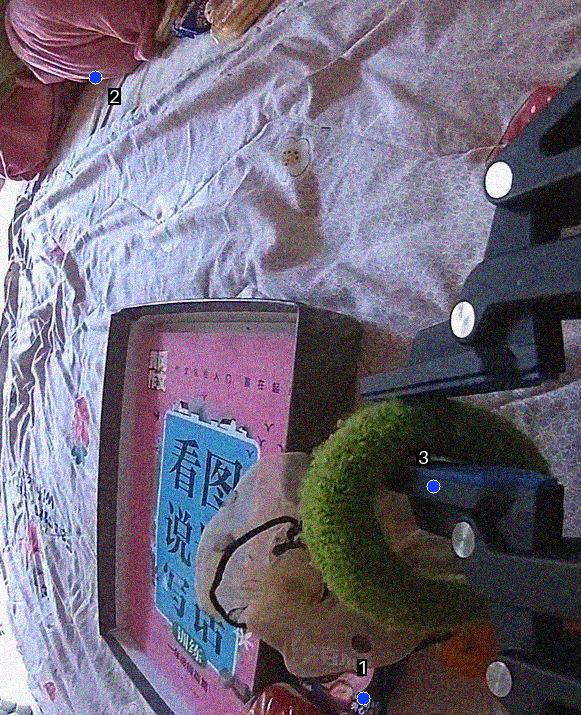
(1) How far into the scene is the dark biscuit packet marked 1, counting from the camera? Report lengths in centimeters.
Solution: About 15.6cm.
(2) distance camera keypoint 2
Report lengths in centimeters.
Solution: About 54.8cm.
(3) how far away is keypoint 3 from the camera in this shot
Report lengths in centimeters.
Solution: About 8.7cm.
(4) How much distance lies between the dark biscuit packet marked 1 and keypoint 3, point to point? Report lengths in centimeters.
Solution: About 13.8cm.
